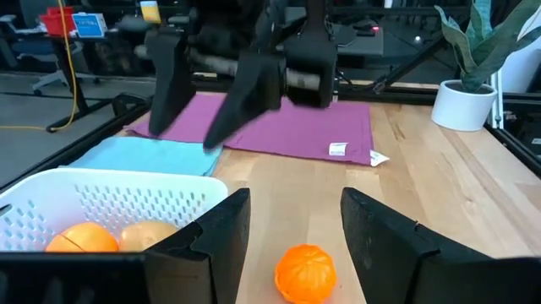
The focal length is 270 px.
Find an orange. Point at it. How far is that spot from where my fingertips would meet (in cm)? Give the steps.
Where the fingertips would meet: at (298, 202), depth ~ 11.0 cm
Orange: at (306, 272), depth ~ 22.9 cm
Forward = object depth - fingertip depth = 22.9 - 11.0 = 11.9 cm
Right of the fingertips ~ 1.8 cm
Down from the fingertips ~ 8.0 cm
Straight-line distance = sqrt(forward**2 + right**2 + down**2) = sqrt(11.9**2 + 1.8**2 + 8.0**2) = 14.5 cm
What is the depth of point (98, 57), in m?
3.497
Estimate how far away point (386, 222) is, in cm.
7.5
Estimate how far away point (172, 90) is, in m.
0.204
